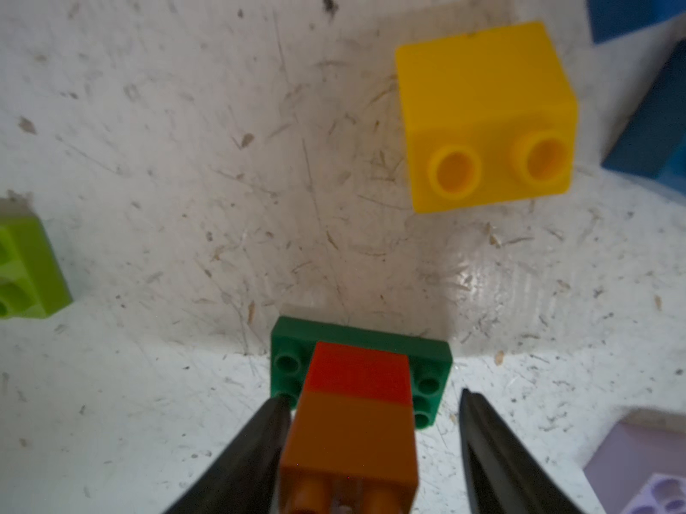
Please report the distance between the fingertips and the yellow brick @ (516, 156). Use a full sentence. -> The straight-line distance between the gripper tips and the yellow brick @ (516, 156) is 8.3 cm.
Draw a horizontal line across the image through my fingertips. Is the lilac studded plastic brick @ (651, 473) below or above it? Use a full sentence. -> In the image, the lilac studded plastic brick @ (651, 473) is below the fingertips.
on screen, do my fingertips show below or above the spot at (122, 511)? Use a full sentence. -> In the photo, the fingertips are above the spot at (122, 511).
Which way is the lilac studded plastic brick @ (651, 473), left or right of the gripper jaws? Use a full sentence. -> The lilac studded plastic brick @ (651, 473) lies to the gripper's right.
